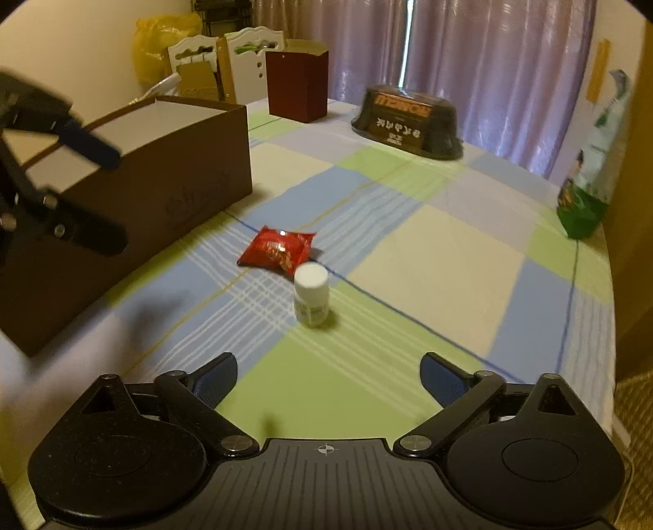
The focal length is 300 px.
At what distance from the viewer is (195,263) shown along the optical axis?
0.929ft

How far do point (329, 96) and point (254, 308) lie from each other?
1.608 m

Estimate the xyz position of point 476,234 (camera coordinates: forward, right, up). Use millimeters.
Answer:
(329, 180, 55)

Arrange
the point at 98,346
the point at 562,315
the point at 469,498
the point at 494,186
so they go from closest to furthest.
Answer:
1. the point at 469,498
2. the point at 98,346
3. the point at 562,315
4. the point at 494,186

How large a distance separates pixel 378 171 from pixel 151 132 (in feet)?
1.246

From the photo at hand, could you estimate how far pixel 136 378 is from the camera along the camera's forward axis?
19.8cm

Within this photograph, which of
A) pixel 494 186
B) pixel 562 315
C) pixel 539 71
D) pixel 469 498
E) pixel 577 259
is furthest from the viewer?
pixel 539 71

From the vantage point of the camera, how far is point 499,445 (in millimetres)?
49

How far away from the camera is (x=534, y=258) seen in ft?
1.006

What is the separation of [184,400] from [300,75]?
22.25 inches

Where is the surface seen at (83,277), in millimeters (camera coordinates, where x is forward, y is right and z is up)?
(222, -230, 2)

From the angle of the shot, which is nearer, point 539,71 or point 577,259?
point 577,259

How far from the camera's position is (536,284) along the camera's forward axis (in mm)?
279

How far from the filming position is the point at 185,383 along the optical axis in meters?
0.089

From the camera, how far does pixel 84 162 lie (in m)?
0.330

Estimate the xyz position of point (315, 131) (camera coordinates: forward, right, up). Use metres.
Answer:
(0.504, -0.019, 0.270)

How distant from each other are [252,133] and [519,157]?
123.8 centimetres

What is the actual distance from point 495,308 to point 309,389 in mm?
189

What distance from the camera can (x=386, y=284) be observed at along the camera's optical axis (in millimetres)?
274

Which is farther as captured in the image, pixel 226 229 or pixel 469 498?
pixel 226 229

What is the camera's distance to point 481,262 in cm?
29.8

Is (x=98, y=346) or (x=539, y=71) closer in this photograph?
(x=98, y=346)

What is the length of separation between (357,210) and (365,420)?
0.237 meters
